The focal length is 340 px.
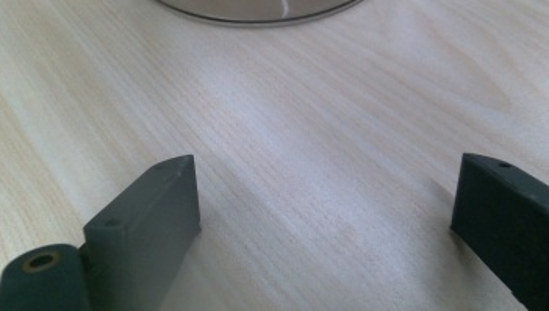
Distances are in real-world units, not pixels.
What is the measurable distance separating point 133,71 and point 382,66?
0.318 ft

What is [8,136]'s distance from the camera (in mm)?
126

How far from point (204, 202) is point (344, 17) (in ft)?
0.315

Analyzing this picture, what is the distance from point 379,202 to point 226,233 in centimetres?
4.8

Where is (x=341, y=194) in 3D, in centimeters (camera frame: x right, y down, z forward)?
(2.1, 1.2, 10.7)

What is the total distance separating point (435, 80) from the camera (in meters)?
0.125

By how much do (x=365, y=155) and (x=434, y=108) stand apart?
0.033m

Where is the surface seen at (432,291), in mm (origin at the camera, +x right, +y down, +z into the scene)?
(44, 38, 92)

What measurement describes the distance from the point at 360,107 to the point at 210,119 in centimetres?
5.4

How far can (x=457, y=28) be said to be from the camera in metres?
0.136

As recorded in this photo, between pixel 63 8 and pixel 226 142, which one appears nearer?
pixel 226 142

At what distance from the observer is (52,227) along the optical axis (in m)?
0.109

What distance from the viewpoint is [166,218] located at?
0.073 metres

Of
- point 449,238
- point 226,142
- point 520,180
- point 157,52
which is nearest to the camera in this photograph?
point 520,180

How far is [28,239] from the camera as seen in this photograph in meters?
0.108

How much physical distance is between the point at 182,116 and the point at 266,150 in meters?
0.034

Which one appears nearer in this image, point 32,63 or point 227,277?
point 227,277

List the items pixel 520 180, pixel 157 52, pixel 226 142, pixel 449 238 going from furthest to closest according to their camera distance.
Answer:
pixel 157 52, pixel 226 142, pixel 449 238, pixel 520 180

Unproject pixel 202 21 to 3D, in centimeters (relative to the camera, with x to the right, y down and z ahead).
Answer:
(-3.0, -5.7, 14.6)

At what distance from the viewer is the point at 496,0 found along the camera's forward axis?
5.59 inches

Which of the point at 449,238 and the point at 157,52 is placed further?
the point at 157,52

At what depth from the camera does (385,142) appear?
0.114 m

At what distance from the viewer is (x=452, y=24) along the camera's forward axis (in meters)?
0.137
